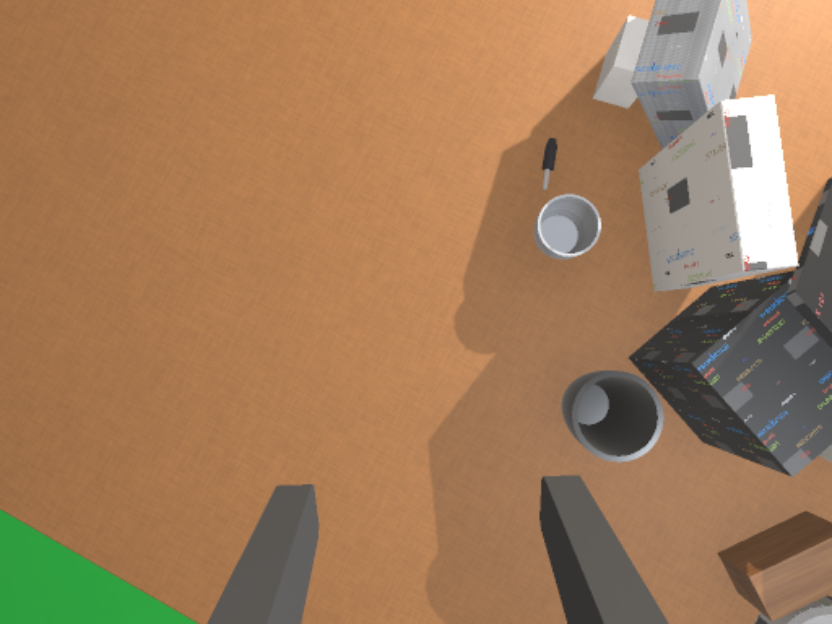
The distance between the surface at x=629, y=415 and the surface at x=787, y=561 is 150mm.
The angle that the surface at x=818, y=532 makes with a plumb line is 0°.
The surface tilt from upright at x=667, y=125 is 0°.
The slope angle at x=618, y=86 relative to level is 90°.
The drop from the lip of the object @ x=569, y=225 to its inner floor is 39mm.
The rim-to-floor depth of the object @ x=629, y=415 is 73mm.
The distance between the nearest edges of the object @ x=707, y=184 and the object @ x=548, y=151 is 72mm.
